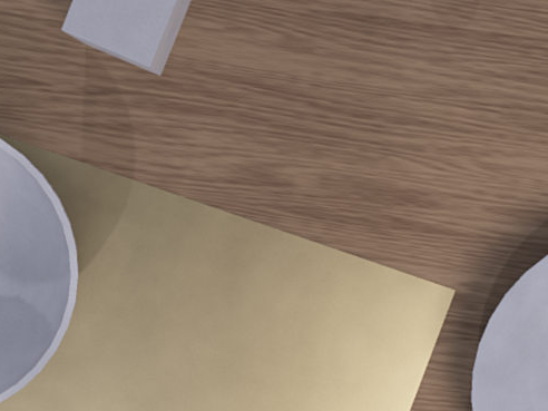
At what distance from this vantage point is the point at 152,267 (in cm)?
37.3

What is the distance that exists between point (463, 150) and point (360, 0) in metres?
0.091

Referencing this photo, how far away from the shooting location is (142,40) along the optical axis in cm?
30.7

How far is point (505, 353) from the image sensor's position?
0.378m

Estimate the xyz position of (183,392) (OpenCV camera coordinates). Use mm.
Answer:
(-46, 95, 381)

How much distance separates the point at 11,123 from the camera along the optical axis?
1.186 feet

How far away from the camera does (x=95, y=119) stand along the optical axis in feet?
1.195

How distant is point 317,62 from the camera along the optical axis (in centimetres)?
36.9

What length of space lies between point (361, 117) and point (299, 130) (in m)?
0.032

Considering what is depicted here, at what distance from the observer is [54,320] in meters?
0.339

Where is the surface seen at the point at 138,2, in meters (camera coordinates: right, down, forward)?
(-0.055, -0.083, 0.305)

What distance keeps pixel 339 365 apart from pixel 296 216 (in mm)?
80

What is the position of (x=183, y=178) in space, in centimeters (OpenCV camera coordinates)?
(-4.5, -1.3, 37.0)

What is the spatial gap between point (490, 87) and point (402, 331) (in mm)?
130

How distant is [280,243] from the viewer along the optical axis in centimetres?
37.7

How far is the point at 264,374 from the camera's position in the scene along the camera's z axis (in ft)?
1.258
